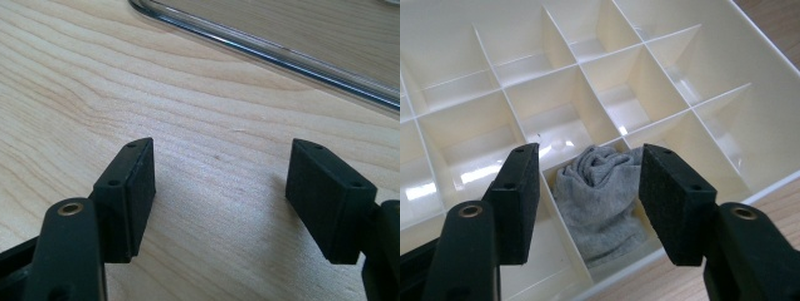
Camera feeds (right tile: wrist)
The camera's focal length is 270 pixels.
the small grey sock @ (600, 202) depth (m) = 0.144
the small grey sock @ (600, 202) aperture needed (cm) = 4.7
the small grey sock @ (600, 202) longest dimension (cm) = 7.3
